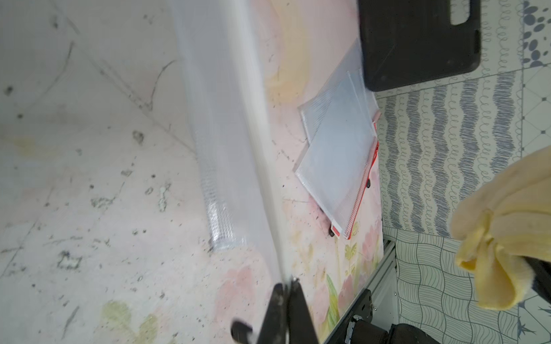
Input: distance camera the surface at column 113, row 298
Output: About 16.7 centimeters
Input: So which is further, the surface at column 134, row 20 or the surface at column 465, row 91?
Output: The surface at column 465, row 91
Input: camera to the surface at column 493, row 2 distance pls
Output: About 41.9 centimeters
